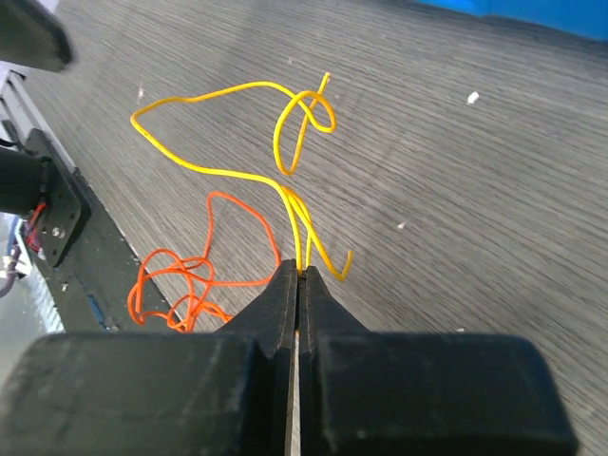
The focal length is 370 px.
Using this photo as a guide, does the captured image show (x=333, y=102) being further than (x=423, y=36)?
Yes

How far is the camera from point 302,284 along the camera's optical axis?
4.69 inches

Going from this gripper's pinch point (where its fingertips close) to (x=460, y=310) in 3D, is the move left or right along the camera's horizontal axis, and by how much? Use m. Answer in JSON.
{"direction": "right", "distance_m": 0.063}

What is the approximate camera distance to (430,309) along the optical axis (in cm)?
15.1

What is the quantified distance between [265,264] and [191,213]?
77 millimetres

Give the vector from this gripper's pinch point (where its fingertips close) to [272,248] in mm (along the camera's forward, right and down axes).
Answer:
(55, -15, -7)

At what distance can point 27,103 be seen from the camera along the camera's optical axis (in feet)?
1.608

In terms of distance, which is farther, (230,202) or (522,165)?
(230,202)

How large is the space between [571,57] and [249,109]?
0.549ft

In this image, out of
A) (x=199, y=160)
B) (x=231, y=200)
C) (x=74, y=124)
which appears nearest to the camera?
(x=231, y=200)

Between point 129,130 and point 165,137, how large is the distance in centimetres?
5.8

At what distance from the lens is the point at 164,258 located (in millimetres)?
258

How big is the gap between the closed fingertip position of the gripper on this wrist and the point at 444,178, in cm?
7.3

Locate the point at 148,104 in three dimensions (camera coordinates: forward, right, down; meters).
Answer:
(0.309, -0.131, -0.102)

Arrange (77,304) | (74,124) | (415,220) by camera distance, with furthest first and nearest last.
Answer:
1. (74,124)
2. (77,304)
3. (415,220)

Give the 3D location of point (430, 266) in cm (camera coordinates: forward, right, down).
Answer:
(15.4, 5.2, 1.6)

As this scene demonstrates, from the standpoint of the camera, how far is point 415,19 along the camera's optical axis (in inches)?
7.05

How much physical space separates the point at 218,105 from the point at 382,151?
5.23 inches

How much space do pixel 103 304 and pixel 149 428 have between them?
0.302m

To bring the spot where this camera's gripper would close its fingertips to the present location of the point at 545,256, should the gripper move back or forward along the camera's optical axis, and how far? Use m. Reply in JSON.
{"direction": "back", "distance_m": 0.018}

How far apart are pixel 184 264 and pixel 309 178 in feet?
0.346

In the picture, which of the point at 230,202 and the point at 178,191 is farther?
the point at 178,191

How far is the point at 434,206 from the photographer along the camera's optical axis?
15.8 centimetres

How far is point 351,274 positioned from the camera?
174 mm

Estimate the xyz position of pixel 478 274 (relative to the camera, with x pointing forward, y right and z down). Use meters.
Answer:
(0.143, 0.067, 0.018)

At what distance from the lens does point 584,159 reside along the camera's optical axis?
0.130 m

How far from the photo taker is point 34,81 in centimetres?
48.9
